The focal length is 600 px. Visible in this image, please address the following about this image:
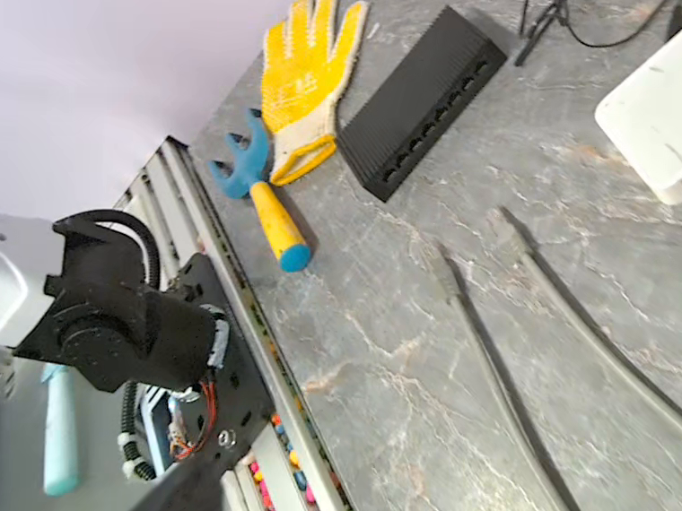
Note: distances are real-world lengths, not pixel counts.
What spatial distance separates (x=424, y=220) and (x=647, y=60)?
18.1cm

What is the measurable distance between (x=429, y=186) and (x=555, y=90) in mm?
113

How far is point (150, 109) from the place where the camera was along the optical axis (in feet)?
2.447

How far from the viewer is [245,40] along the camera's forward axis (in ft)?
2.422

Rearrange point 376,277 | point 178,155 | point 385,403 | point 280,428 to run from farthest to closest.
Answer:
point 178,155
point 280,428
point 376,277
point 385,403

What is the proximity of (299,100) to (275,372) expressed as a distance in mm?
237

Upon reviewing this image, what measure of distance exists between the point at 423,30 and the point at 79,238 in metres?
0.300

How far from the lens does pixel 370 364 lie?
42.4 centimetres

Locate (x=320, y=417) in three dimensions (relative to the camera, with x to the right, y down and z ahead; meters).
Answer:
(-0.008, 0.098, 0.440)

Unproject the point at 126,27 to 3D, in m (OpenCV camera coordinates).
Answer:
(-0.228, -0.237, 0.683)

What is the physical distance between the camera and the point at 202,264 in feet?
1.969

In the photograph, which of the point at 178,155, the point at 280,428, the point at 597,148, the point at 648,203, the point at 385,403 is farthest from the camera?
the point at 178,155

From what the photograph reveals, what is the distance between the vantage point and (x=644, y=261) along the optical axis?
0.305m

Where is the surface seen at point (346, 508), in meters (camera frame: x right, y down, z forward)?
(0.009, 0.144, 0.415)

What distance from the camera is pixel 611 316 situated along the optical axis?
31.0cm

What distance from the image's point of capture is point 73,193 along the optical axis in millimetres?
769

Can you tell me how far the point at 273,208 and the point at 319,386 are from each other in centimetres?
15.2

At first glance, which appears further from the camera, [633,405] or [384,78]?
[384,78]

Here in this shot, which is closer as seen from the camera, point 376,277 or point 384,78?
point 376,277

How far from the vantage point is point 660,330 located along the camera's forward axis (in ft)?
0.951

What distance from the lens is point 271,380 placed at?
0.490m

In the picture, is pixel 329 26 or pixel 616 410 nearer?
pixel 616 410

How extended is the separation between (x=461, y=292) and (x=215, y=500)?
0.970ft
